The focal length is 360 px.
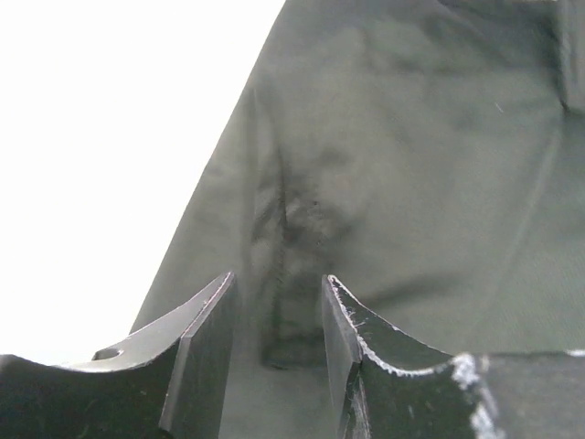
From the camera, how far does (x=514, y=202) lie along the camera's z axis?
179mm

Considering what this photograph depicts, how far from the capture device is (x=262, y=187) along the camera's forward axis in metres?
0.181

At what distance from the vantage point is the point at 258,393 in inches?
6.78

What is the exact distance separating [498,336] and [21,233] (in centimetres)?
24.6

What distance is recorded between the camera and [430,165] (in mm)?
182

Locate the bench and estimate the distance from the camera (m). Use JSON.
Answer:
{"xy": [420, 201], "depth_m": 0.180}

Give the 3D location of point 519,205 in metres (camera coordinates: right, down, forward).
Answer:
(0.112, -0.009, 0.179)

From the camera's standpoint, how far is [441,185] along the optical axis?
18.1cm

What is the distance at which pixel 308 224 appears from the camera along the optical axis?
0.588 feet

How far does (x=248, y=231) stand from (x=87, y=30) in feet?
0.463

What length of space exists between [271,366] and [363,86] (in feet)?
0.490

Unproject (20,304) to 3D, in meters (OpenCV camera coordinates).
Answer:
(-0.140, 0.041, 0.178)

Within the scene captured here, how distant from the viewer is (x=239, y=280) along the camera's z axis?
177mm

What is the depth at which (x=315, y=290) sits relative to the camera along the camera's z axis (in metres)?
0.176
